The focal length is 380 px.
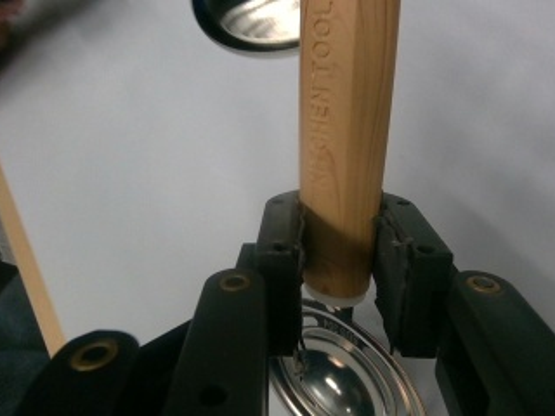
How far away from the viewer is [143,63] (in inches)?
10.04

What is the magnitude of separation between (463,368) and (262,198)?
0.454 feet

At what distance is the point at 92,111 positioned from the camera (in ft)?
0.85

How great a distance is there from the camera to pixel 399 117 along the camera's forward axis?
6.92 inches

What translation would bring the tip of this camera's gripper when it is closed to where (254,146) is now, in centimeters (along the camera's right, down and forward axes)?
(-2.8, -3.9, 9.1)

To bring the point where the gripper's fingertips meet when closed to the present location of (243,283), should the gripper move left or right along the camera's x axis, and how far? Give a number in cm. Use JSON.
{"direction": "left", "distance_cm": 2.2}

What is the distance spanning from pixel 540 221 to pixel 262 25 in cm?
17.6

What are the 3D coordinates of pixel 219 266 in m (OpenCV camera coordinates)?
(-0.029, 0.029, 0.192)

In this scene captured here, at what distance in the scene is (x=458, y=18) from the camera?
0.583 ft

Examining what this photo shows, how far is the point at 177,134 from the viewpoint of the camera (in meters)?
0.23

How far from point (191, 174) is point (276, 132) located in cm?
5.4

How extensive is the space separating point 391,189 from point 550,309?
0.08m

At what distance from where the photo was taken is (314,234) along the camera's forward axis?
0.10 m

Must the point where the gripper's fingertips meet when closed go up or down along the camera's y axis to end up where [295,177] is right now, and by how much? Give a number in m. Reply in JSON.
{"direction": "up", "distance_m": 0.022}

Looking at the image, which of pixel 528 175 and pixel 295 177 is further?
pixel 295 177

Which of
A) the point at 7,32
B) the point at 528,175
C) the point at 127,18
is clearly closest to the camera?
the point at 528,175

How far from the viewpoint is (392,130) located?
176 mm

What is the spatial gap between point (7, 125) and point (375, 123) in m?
0.31

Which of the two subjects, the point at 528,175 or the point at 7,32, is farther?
the point at 7,32

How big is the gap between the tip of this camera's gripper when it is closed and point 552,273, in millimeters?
94

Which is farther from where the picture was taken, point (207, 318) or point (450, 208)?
point (450, 208)

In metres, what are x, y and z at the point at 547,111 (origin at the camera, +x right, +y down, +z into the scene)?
(0.114, -0.041, 0.151)

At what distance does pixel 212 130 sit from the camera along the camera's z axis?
0.22 m

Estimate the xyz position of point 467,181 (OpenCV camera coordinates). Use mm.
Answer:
(81, -12, 157)

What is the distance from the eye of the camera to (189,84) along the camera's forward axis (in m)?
0.23

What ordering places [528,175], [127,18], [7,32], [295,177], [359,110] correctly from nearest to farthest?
[359,110] → [528,175] → [295,177] → [127,18] → [7,32]

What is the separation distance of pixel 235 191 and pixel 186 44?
0.367ft
